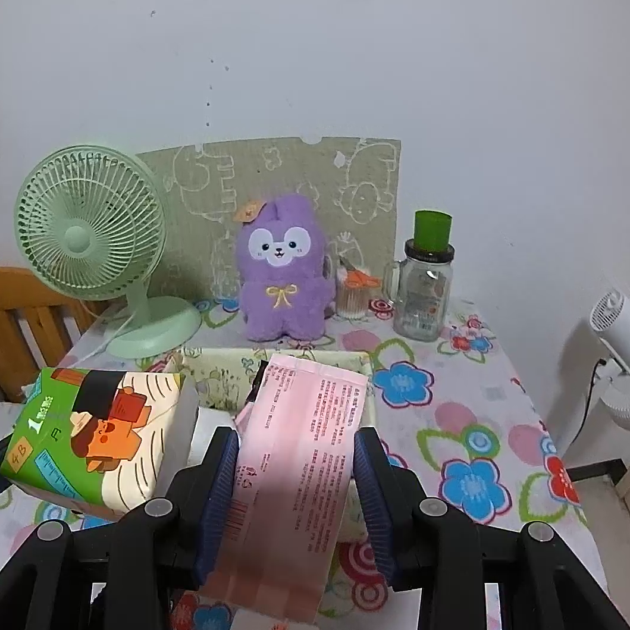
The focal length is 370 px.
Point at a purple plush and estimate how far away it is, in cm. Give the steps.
Pixel: (284, 272)
Edges: (239, 272), (325, 265)
Span in the image = √((325 - 239)² + (272 - 265)²) = 86 px
Physical span ≈ 13.0 cm
Depth = focal length × physical span / span in the image = 370 × 13.0 / 86 = 55.9 cm
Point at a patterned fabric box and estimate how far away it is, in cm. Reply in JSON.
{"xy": [227, 379], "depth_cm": 37.8}
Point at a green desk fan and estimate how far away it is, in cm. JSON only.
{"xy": [93, 236], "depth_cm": 37.8}
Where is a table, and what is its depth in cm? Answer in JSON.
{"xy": [489, 438], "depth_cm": 37.2}
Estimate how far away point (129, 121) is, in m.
0.490
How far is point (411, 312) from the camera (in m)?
0.513
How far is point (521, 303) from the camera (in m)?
0.638
